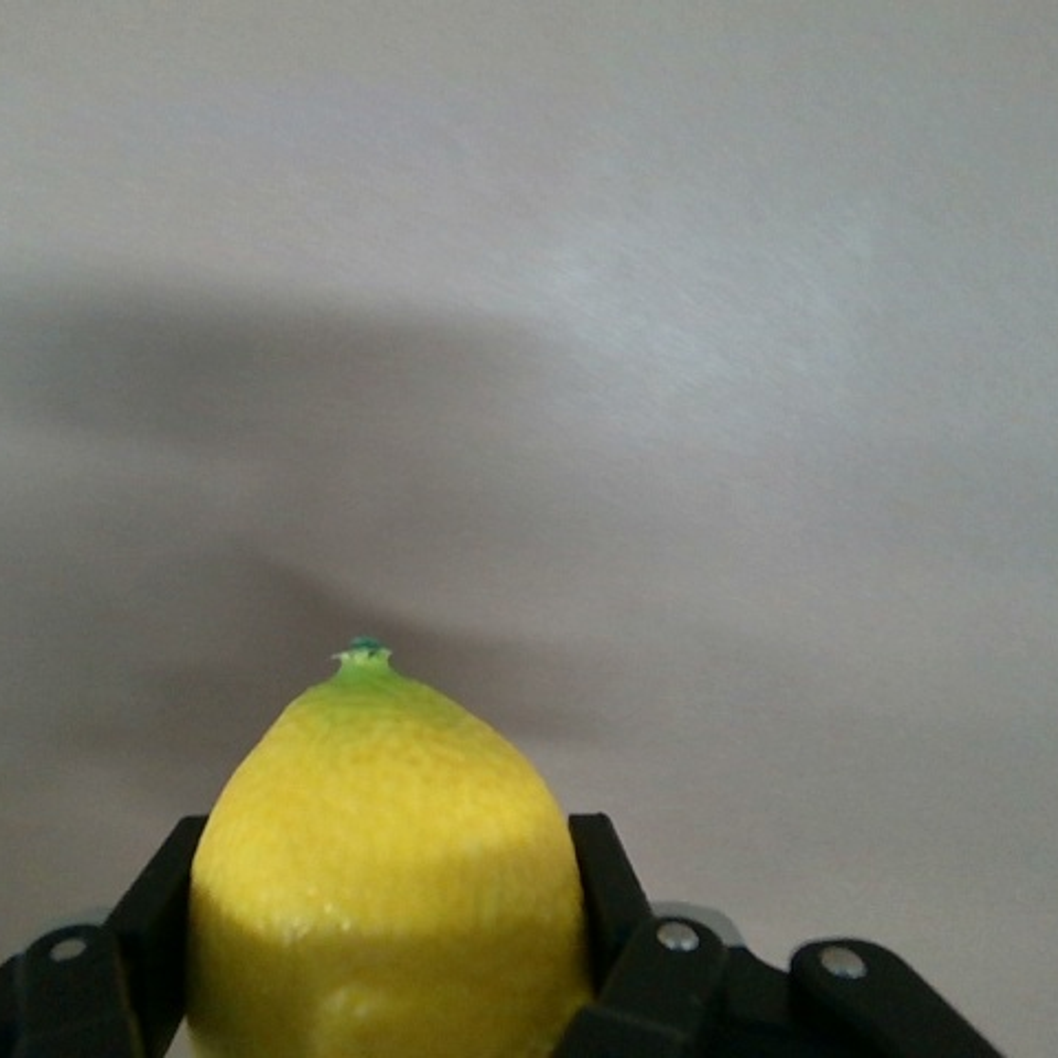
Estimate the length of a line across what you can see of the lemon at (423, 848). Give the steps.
True span ≈ 5.6 cm
Edge pixels: (199, 848), (571, 848)
Span in pixels = 571 − 199 = 372 px
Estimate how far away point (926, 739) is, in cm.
22.0
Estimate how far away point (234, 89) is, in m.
0.187
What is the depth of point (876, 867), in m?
0.228
